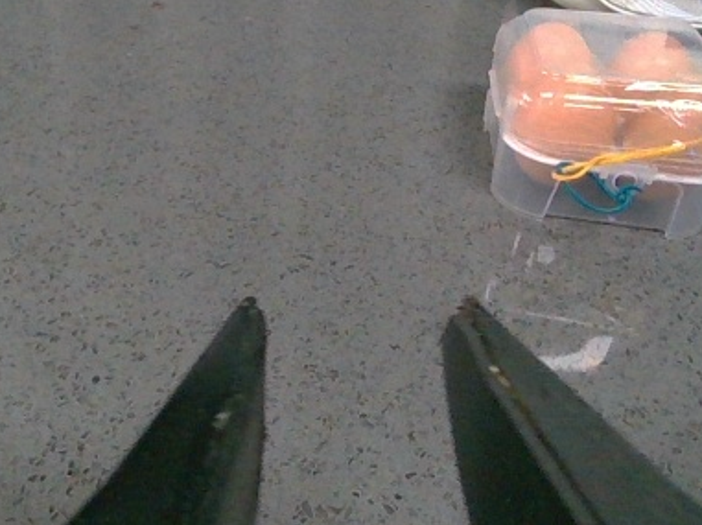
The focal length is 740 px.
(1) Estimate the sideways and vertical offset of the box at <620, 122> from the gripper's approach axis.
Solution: Right: 5.2 in, down: 2.7 in
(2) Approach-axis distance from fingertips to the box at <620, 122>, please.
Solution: 7.8 in
